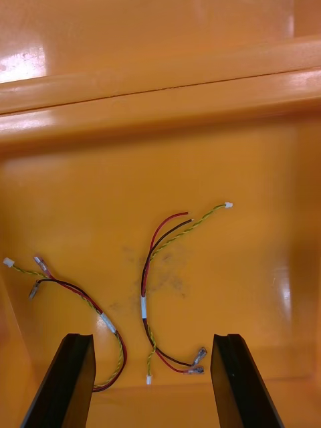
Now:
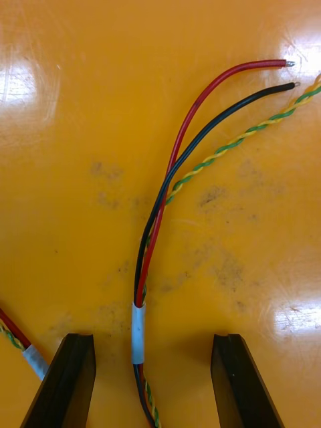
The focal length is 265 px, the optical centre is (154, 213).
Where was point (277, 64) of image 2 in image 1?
[185, 213]
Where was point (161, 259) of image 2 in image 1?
[150, 279]
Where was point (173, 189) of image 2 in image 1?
[152, 255]
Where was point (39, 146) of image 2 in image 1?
[104, 243]
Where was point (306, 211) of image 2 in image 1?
[204, 260]
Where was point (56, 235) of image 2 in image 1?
[111, 272]
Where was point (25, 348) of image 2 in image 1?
[100, 313]
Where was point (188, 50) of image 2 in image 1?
[153, 211]
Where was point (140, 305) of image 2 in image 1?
[144, 296]
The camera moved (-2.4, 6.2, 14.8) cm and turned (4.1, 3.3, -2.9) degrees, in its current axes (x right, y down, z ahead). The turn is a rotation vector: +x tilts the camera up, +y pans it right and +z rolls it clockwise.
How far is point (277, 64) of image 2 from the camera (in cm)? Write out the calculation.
In image 1: (185, 213)
Lens distortion: small
Corrected for the turn = (185, 213) rotated by (-4.1, -3.3, 2.9) degrees = (169, 233)
Shift in y = 233 - 64 = 169 px
Pixels from centre = 233 - 213 = 20 px
Depth = (focal length × move down - pixels from centre × move ahead) / shift = (265 × 6.2 - 20 × 14.8) / 169 = (1643 - 296) / 169 = 1347 / 169 = 8.0 cm
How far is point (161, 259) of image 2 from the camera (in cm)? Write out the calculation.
In image 1: (150, 279)
Lens distortion: small
Corrected for the turn = (150, 279) rotated by (-4.1, -3.3, 2.9) degrees = (131, 299)
Shift in y = 299 - 259 = 40 px
Pixels from centre = 299 - 213 = 86 px
Depth = (focal length × move down - pixels from centre × move ahead) / shift = (265 × 6.2 - 86 × 14.8) / 40 = (1643 - 1272.8) / 40 = 370.2 / 40 = 9.3 cm
